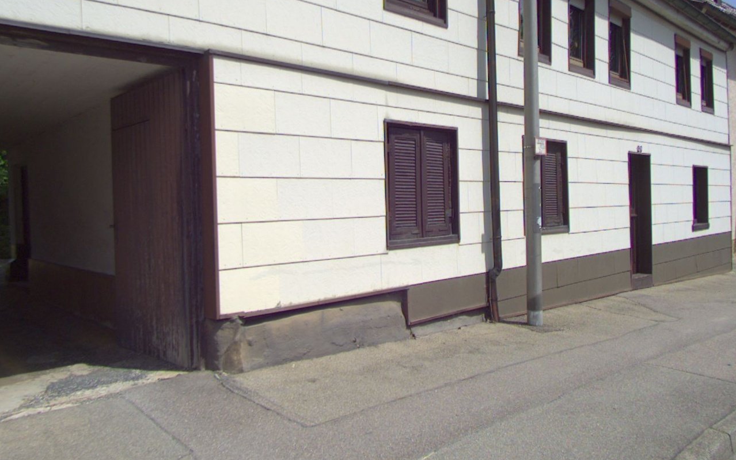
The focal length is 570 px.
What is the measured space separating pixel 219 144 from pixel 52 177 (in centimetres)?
474

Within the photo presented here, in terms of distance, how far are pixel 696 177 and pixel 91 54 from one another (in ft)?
38.6

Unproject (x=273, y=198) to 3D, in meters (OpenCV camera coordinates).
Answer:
(-0.79, -0.25, 4.70)

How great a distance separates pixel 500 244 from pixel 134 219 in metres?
4.07

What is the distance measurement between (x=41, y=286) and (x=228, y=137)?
5629 mm

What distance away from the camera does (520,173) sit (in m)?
7.35

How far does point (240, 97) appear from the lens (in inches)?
178

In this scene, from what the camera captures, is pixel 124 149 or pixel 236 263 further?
pixel 124 149

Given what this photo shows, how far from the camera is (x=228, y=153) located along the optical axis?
174 inches

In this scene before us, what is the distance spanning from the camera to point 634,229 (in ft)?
34.0

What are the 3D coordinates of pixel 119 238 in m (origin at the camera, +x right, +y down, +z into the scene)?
(-2.35, 0.07, 5.30)

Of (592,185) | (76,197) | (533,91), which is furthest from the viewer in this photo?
(592,185)

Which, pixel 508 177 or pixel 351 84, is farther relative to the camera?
pixel 508 177

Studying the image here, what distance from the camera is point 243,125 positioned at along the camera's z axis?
4.53 m

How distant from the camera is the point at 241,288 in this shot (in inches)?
178

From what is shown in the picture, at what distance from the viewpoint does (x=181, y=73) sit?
174 inches

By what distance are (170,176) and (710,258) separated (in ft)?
39.9

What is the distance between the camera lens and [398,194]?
578cm

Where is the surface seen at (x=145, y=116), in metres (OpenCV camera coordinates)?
(-1.93, -0.95, 4.85)

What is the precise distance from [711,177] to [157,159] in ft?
40.0

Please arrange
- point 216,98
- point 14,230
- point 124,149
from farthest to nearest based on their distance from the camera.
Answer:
point 14,230 > point 124,149 > point 216,98

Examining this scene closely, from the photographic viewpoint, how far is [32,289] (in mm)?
8710

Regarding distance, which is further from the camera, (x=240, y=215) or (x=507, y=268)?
(x=507, y=268)
